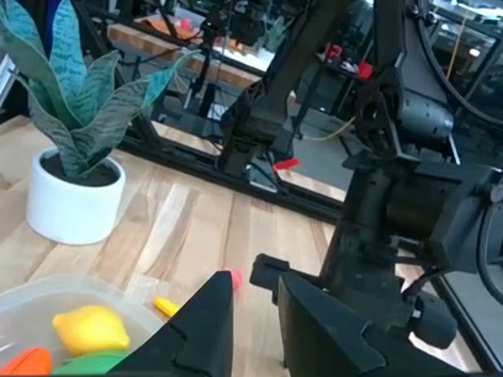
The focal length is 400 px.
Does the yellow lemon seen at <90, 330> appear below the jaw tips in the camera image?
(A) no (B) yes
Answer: (B) yes
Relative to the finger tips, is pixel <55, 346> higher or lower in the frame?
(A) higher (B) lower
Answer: (B) lower
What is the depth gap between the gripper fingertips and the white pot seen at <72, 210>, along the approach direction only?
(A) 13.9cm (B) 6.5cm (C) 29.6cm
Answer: (C) 29.6cm
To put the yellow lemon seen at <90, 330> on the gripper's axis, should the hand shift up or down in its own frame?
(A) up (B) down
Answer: (B) down
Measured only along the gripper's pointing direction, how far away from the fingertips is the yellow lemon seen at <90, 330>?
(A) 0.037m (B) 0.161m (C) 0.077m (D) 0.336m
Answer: (B) 0.161m
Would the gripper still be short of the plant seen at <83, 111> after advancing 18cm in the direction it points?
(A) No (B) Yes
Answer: (B) Yes
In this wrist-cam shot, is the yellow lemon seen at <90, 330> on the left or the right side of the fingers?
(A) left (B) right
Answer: (A) left
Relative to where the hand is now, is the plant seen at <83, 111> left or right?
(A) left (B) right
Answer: (A) left
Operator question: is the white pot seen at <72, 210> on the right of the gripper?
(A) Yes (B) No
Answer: (B) No
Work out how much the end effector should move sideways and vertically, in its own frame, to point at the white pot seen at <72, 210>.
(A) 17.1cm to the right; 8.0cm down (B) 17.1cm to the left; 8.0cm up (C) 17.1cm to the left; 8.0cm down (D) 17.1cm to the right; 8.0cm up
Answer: (C) 17.1cm to the left; 8.0cm down
